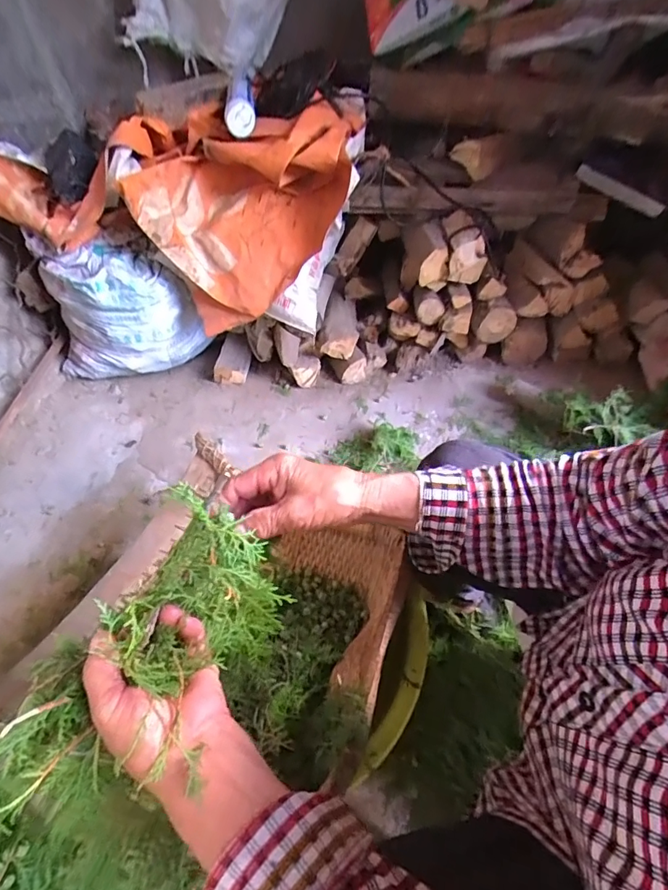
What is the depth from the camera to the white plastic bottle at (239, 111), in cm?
102.0
